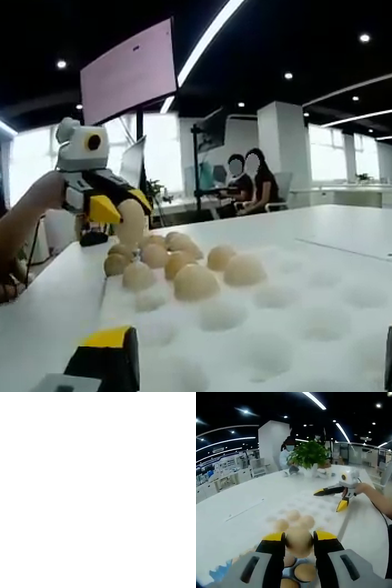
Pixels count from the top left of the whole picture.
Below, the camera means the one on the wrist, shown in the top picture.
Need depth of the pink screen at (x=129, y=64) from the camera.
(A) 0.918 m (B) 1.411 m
A
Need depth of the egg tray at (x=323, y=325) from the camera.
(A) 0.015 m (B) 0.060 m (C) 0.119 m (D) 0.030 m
C
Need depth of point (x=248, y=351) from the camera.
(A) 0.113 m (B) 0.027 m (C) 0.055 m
A
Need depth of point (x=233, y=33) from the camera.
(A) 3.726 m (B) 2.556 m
B
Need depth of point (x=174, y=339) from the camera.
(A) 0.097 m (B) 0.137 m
B
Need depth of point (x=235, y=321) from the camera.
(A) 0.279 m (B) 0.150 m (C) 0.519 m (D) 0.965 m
B
